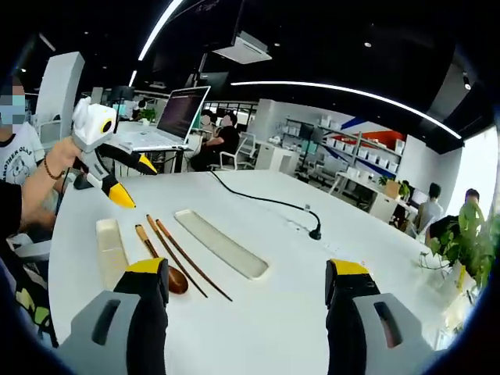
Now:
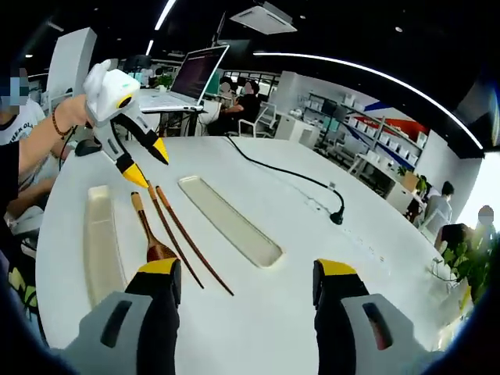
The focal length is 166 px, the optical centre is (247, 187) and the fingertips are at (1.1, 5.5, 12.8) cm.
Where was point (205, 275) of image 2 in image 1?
[207, 287]
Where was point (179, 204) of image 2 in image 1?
[177, 233]
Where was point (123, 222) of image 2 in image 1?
[133, 250]
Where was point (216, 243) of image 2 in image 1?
[213, 262]
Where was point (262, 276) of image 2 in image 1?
[252, 285]
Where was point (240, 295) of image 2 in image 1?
[236, 301]
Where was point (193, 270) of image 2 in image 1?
[196, 284]
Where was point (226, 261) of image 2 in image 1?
[222, 275]
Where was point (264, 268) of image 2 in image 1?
[254, 279]
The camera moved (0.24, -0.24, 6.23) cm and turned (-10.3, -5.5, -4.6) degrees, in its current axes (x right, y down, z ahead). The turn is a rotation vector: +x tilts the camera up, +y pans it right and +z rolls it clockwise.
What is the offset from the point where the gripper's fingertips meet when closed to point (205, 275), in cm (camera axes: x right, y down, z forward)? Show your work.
In image 1: (207, 287)
Lens distortion: too large to triangulate
Depth ≈ 18.0 cm
Right of the camera ≈ -5.2 cm
Down from the camera ≈ 10.9 cm
Offset = (right, down, depth) - fingertips = (-5.2, 10.9, 18.0) - (1.1, 5.5, 12.8) = (-6.3, 5.4, 5.2) cm
Between the fingers? no
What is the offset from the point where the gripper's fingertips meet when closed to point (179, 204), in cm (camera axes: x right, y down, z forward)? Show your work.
In image 1: (177, 233)
Lens distortion: too large to triangulate
Depth ≈ 27.0 cm
Right of the camera ≈ -11.9 cm
Down from the camera ≈ 2.9 cm
Offset = (right, down, depth) - fingertips = (-11.9, 2.9, 27.0) - (1.1, 5.5, 12.8) = (-13.0, -2.6, 14.2) cm
Between the fingers? no
